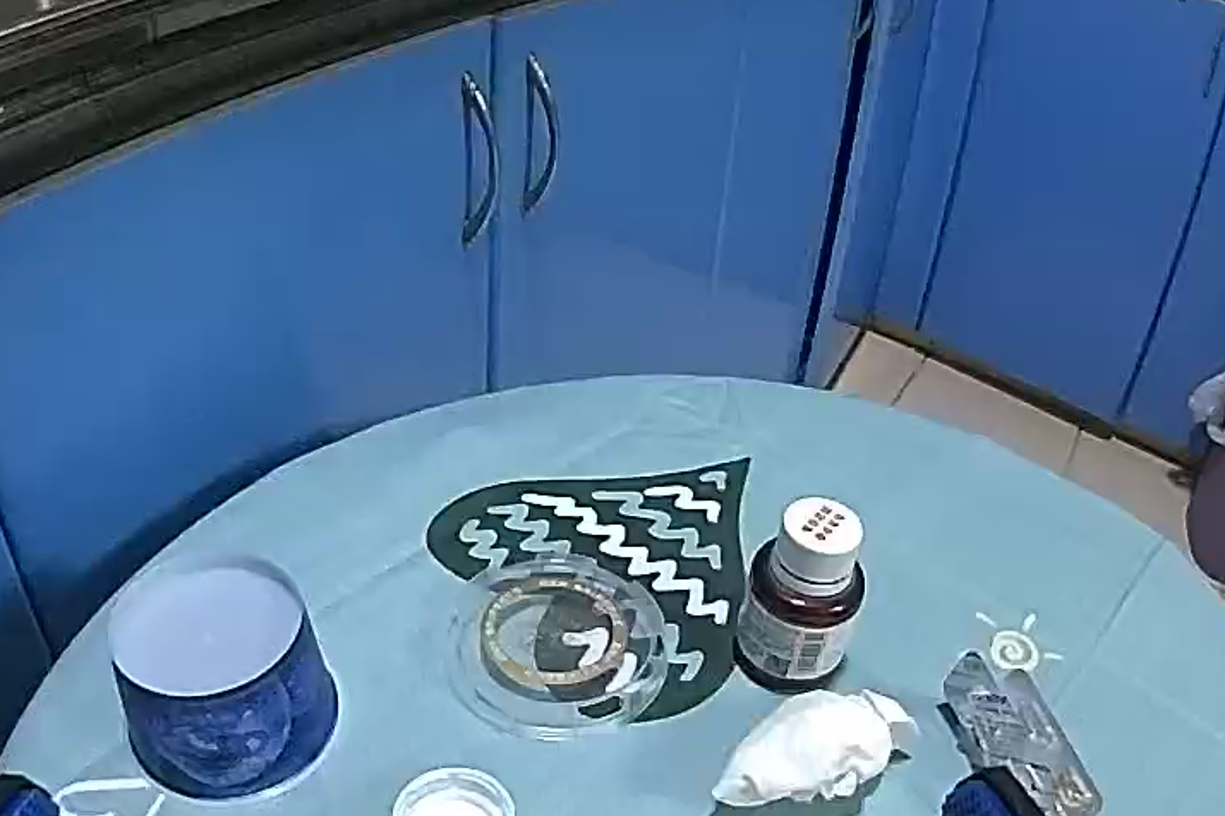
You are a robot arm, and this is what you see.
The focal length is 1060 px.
Would turning the camera right swing it away from or toward the blue cup? -> away from
If you covered the half of the photo that does show the blue cup, which half would stay visible, right or left? -> right
